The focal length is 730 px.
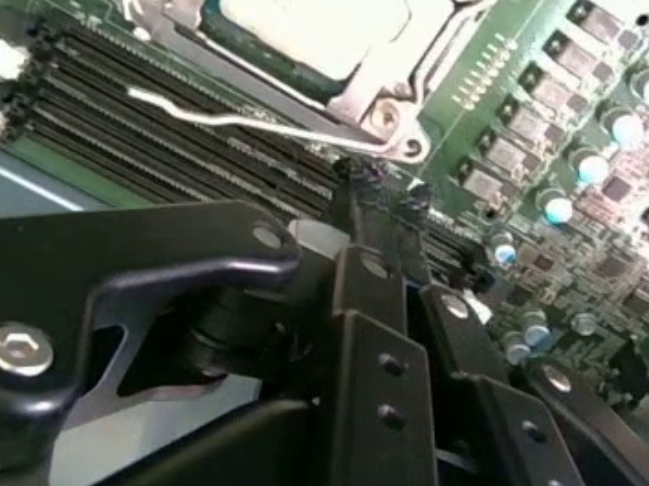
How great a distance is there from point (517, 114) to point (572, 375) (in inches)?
3.75

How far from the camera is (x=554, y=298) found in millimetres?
232

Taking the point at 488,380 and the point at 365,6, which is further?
the point at 365,6

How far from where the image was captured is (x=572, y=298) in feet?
0.763

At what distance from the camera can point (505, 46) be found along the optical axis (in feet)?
0.640

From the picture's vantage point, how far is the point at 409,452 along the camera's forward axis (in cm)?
7.8

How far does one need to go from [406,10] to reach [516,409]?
12.1cm

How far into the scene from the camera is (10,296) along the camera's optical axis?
0.252 ft

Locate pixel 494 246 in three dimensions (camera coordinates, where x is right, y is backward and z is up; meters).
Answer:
(0.050, -0.218, -0.001)

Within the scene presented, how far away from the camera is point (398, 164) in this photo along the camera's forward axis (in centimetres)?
21.2

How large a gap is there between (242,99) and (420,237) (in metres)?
0.079

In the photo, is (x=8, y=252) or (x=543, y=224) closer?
(x=8, y=252)

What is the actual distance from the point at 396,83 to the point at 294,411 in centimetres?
13.0

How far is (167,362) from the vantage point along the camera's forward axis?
106 mm

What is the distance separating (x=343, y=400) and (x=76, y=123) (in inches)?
6.02

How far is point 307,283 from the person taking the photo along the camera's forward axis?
0.383ft

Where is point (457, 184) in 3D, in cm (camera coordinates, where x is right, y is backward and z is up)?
(3.8, -21.1, 1.7)

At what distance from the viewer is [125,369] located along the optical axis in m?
0.098

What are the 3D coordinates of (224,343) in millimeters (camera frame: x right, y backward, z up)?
(-15, -107, -15)

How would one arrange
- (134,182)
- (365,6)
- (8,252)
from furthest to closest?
(134,182) → (365,6) → (8,252)

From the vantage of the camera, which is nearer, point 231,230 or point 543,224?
point 231,230

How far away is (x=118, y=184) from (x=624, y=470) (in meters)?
0.161

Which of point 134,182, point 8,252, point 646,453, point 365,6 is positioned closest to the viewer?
point 8,252
